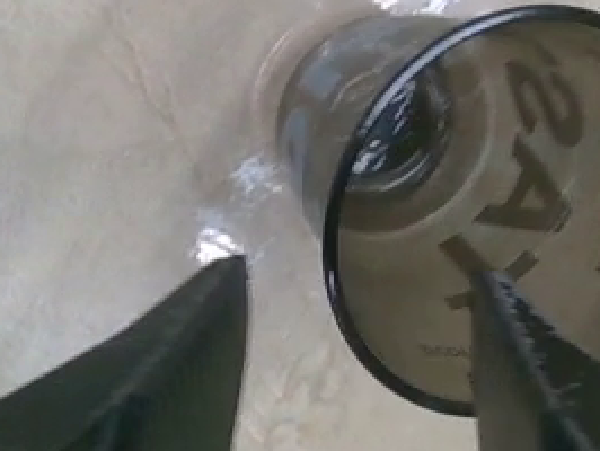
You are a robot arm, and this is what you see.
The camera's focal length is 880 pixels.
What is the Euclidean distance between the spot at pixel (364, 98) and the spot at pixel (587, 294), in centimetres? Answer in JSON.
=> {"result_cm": 7.8}
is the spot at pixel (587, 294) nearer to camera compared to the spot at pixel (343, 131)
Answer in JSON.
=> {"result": false}
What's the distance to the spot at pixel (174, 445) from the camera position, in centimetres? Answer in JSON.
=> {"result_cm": 10.5}
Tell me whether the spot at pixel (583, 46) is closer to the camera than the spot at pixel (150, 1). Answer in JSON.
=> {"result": true}
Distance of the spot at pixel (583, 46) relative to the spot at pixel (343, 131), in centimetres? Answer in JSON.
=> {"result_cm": 5.9}
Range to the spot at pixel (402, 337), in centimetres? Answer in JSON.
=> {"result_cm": 19.6}
